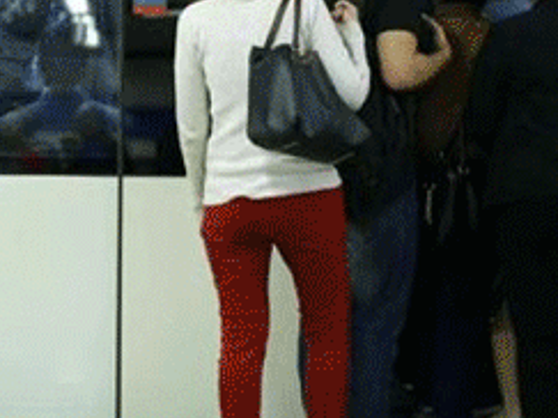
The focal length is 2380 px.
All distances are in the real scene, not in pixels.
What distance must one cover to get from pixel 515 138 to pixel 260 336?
853 millimetres

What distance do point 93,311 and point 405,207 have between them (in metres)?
0.91

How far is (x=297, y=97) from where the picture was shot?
5.58 m

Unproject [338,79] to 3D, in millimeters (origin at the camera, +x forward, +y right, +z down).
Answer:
(5733, 143, -311)

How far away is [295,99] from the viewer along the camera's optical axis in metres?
5.57

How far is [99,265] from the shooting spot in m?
6.41

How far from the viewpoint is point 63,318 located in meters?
6.42

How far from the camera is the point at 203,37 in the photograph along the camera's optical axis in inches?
227

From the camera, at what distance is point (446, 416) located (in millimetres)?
6509

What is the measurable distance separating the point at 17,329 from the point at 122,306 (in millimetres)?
294

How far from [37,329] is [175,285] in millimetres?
391

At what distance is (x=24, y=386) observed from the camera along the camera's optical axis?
6445 millimetres

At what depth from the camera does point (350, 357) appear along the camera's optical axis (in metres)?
6.19

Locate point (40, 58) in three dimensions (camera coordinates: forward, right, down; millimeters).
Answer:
(6464, -650, -410)

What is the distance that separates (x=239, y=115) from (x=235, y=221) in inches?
10.0

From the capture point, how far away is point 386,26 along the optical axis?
597 cm

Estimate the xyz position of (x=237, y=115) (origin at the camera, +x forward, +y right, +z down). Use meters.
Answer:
(5.74, -0.10, -0.22)

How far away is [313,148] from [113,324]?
1.08 meters
